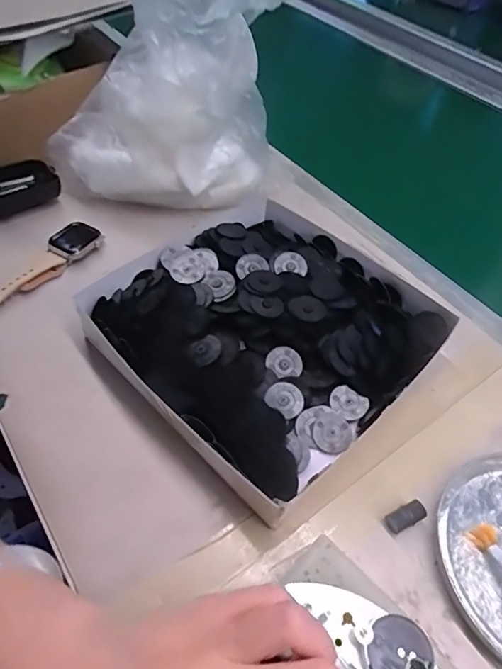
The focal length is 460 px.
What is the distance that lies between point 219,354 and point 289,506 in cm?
10.8

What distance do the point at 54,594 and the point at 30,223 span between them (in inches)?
13.46

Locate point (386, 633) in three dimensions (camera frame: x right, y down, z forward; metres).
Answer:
(0.061, 0.134, 0.204)

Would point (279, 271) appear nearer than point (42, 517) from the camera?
No

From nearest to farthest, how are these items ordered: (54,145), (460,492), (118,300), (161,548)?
(161,548) → (460,492) → (118,300) → (54,145)

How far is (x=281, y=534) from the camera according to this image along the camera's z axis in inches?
10.75

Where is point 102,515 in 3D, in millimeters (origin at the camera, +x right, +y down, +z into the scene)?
(-91, 111, 280)

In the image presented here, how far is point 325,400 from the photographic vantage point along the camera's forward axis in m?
0.324

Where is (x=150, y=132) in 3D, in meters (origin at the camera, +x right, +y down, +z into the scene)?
(-0.087, -0.175, 0.395)

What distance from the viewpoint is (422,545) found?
0.903 ft

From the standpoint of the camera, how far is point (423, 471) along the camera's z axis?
1.004 ft

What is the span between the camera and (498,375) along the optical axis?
1.179 feet

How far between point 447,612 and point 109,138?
436mm

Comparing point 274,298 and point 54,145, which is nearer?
point 274,298

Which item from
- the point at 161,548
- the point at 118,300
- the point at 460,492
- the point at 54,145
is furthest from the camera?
the point at 54,145

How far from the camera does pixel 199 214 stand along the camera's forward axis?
451 mm

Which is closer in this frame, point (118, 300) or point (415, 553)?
point (415, 553)

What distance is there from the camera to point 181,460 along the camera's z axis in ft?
0.976

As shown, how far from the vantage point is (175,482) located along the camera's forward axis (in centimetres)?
29.0

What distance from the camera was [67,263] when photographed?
1.309 feet

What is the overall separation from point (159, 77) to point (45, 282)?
192 millimetres

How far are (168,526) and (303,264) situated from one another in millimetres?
223

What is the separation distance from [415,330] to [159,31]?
0.308 metres
